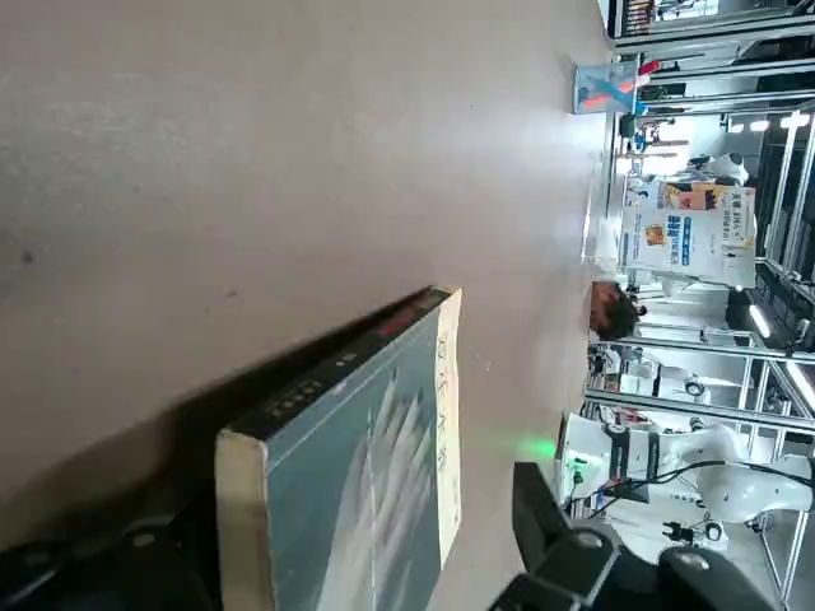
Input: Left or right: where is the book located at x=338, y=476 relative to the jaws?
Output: left
